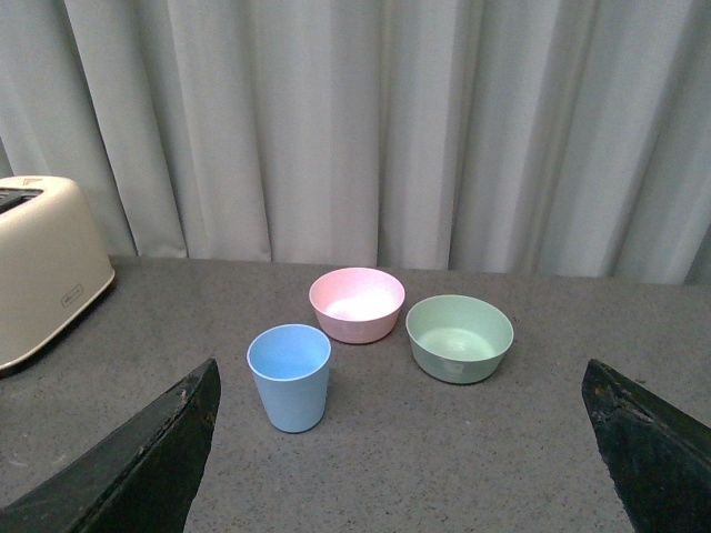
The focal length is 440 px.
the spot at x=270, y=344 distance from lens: 43.3 centimetres.
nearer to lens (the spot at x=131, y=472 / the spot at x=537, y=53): The spot at x=131, y=472.
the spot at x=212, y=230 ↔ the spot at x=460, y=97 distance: 41.3 centimetres.
